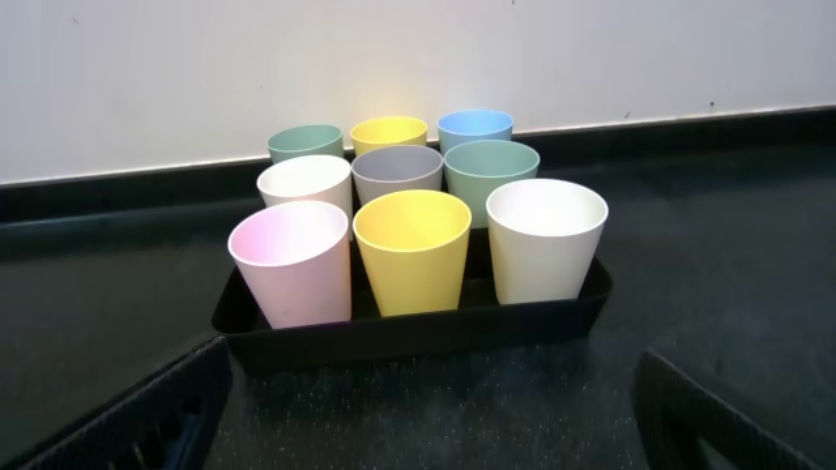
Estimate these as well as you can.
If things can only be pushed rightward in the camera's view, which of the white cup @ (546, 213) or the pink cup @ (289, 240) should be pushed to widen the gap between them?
the white cup
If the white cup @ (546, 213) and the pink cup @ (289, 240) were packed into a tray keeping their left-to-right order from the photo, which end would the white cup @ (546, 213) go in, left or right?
right
